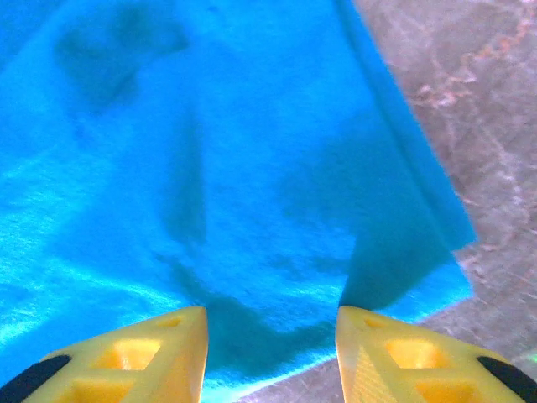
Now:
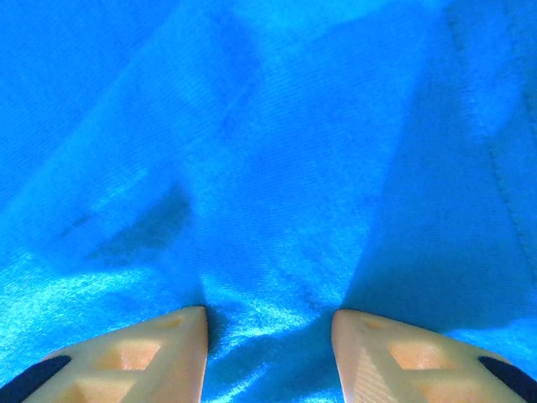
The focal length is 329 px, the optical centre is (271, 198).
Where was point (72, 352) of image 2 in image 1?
on the gripper
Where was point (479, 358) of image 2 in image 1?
on the gripper
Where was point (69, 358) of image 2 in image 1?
on the gripper
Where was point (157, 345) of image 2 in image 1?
on the gripper
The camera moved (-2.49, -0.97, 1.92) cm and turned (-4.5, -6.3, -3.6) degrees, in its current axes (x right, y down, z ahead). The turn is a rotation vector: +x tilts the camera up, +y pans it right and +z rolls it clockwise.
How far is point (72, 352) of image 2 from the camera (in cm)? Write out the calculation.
Match in image 1: it moves with the camera, so can't triangulate
Estimated depth ~ 6.5 cm
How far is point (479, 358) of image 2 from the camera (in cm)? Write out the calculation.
Match in image 1: it moves with the camera, so can't triangulate
Estimated depth ~ 6.2 cm
